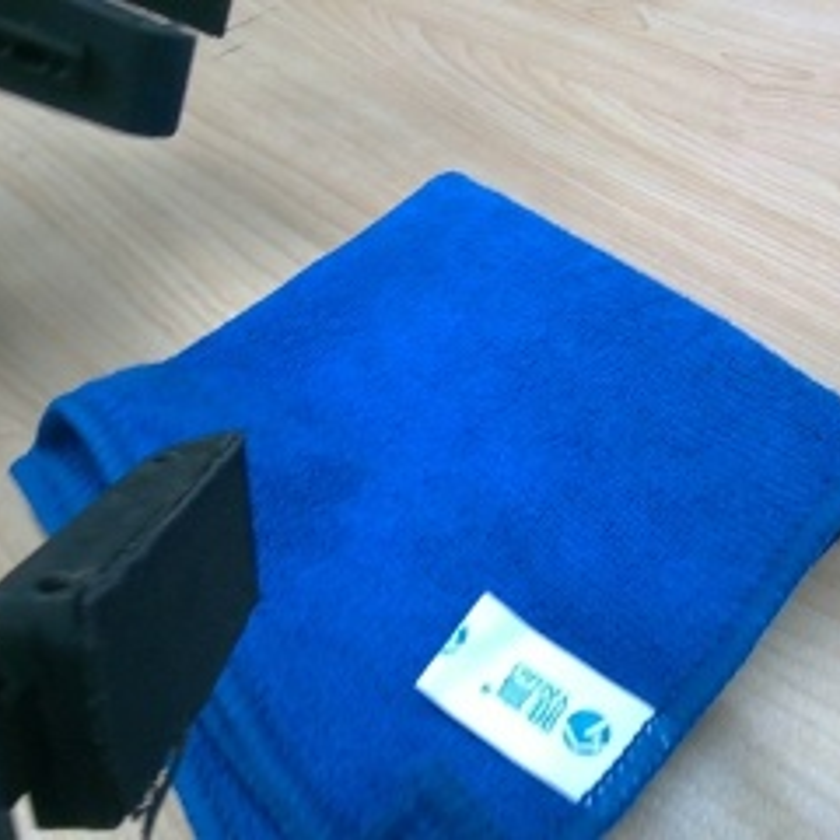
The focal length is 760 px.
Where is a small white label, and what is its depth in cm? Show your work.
Location: (516, 691)
Edges: (449, 642), (615, 757)
Size in pixels = √((615 - 449)² + (757 - 642)²) = 202 px
Physical size ≈ 3.5 cm
Distance = focal length × physical size / size in pixels = 760 × 3.5 / 202 = 13.2 cm
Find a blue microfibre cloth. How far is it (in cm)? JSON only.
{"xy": [533, 439], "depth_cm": 16.7}
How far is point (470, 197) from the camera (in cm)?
21.4
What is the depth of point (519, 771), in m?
0.123
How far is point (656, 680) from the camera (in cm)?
13.0
